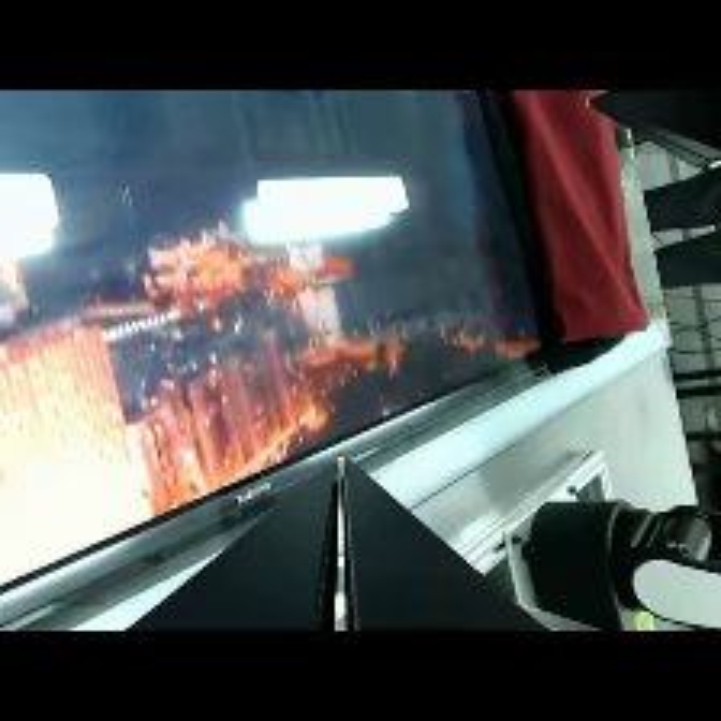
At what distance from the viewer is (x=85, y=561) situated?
15.04 inches

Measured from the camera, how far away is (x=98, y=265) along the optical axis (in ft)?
1.303

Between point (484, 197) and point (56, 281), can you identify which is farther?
point (484, 197)

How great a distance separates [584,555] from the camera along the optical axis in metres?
0.635

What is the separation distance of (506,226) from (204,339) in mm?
410

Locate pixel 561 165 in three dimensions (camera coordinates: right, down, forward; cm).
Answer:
(22.4, -20.6, 76.8)

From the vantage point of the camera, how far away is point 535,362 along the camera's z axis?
0.777 metres

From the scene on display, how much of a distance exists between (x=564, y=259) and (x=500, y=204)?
84 millimetres

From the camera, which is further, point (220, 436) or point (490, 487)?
point (490, 487)

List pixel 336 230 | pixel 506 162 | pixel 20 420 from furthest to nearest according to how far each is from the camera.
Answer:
pixel 506 162, pixel 336 230, pixel 20 420

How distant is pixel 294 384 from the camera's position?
1.666 feet

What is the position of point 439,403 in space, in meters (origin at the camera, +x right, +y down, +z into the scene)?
(0.086, 0.026, 0.641)

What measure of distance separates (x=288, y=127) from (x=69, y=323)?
8.83 inches

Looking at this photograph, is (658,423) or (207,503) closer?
(207,503)

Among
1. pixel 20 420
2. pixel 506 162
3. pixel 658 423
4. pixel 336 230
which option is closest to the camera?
pixel 20 420

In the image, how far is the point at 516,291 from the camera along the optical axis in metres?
0.759

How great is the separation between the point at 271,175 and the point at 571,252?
0.374 metres

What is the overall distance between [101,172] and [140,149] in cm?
3.1

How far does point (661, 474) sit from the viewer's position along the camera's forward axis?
103.9cm

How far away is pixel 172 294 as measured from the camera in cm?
43.4

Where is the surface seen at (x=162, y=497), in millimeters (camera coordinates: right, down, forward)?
(-94, 67, 419)

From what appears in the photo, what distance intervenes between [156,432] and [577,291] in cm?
49.4

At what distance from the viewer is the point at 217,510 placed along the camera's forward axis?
1.474 ft
